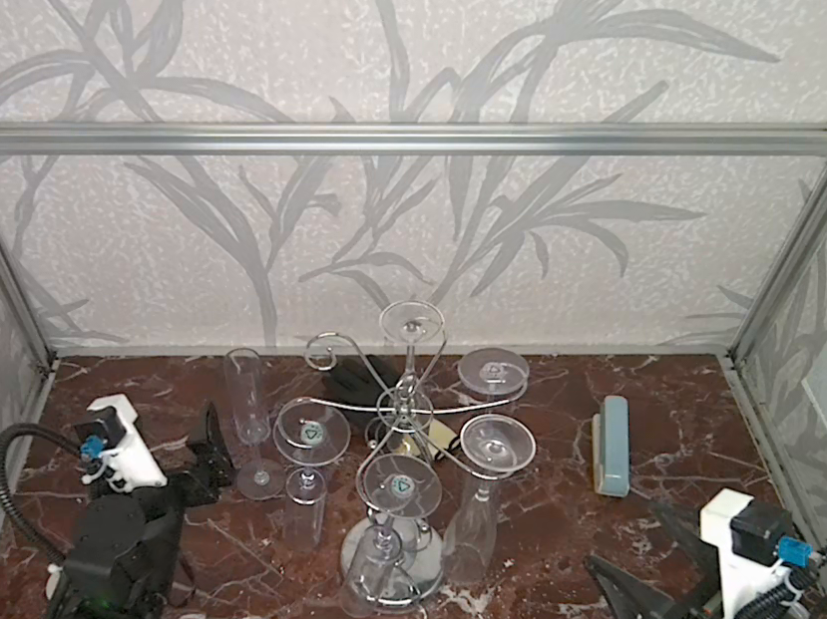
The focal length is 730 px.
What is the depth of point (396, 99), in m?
0.954
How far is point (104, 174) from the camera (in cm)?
102.4
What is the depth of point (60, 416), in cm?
116.4
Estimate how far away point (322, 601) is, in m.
0.956
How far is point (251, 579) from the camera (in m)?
0.973
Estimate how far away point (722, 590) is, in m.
0.504
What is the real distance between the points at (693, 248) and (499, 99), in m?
0.411
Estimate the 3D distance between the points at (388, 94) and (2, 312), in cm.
68.4
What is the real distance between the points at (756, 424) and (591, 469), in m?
0.325
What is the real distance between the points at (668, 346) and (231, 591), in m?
0.854
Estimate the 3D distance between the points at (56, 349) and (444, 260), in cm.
68.0
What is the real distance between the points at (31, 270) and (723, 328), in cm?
114.1
